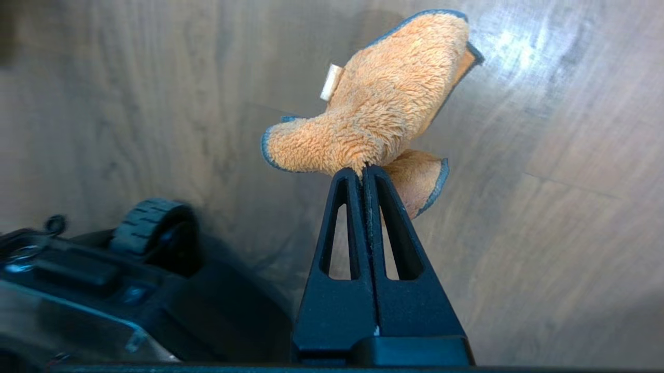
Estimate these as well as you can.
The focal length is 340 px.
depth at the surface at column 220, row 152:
541 millimetres
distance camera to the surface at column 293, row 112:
488 millimetres
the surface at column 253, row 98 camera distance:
492 millimetres
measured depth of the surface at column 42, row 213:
659 millimetres
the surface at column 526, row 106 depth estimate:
434 millimetres
